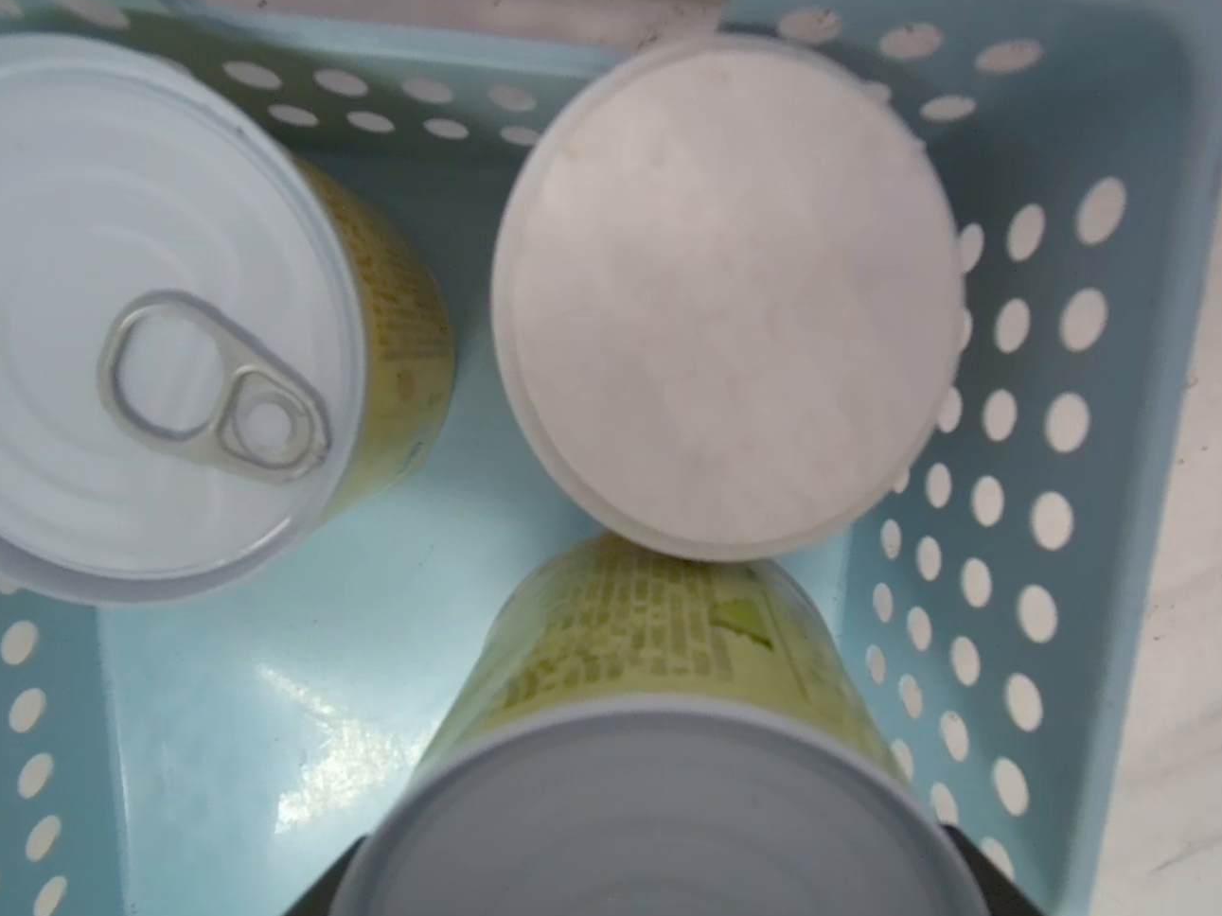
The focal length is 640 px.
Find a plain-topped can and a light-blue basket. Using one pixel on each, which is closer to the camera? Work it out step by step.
Plain-topped can: pixel (727, 290), depth ≈ 8.5 cm
Light-blue basket: pixel (223, 695), depth ≈ 16.5 cm
Compare the depths: 8.5 < 16.5
Answer: plain-topped can
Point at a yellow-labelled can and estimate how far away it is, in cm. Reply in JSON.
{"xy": [85, 319], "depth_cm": 9.2}
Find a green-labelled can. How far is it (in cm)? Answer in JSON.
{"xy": [658, 891], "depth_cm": 6.6}
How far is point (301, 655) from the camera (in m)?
0.165
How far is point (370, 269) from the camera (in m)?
0.102
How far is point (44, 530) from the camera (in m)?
0.098
